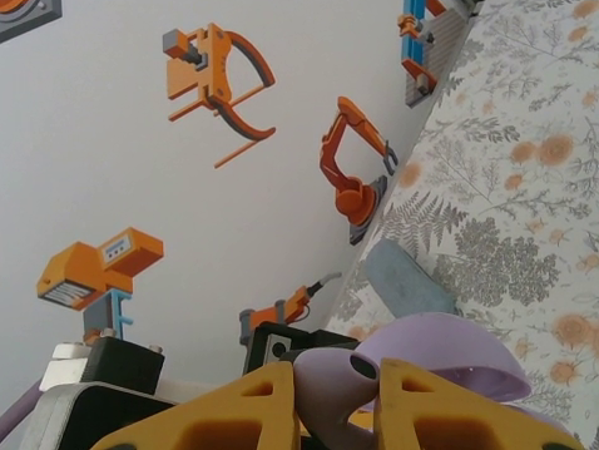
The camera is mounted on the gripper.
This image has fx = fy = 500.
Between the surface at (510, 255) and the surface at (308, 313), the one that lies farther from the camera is the surface at (308, 313).
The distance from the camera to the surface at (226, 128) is 26.3 inches.
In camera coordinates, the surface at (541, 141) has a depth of 21.4 inches.
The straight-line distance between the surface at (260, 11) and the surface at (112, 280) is 15.7 inches.
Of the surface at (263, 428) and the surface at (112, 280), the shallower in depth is the surface at (263, 428).
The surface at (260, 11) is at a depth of 26.0 inches.
